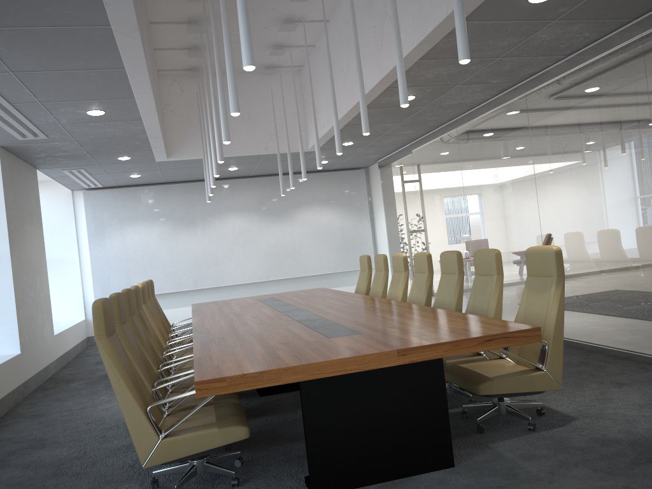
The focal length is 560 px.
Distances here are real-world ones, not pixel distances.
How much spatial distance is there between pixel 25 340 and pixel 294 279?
6.76 m

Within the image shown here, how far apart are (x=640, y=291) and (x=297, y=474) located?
13.7 ft

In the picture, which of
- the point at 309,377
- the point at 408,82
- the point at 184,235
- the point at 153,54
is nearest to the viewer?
the point at 309,377

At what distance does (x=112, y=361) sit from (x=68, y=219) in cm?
997

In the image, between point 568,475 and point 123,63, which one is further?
point 123,63

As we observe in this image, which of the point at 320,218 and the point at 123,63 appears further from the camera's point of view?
the point at 320,218

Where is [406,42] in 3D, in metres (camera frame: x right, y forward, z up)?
(0.83, 5.84, 2.08)

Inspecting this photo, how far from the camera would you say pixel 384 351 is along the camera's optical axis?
3574mm

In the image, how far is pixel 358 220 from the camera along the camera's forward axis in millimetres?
14050

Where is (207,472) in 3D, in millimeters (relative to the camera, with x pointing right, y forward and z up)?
(-850, 4040, -1629)

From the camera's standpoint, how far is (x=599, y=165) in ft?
20.9

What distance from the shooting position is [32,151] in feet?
27.6

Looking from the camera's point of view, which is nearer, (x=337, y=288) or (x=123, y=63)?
(x=123, y=63)

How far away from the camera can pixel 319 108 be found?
9.62m

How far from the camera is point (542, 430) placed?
14.3 feet

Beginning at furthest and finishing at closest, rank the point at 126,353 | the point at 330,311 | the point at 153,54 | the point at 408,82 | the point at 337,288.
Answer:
the point at 337,288
the point at 153,54
the point at 408,82
the point at 330,311
the point at 126,353

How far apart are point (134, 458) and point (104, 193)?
9099 mm

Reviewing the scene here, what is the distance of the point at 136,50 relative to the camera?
4.95 metres

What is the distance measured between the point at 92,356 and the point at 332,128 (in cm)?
645

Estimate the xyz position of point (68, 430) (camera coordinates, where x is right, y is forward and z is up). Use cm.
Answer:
(-266, 584, -193)

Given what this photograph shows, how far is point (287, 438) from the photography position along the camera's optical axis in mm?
4841

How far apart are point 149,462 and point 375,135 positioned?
7584 millimetres

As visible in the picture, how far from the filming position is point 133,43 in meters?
4.79
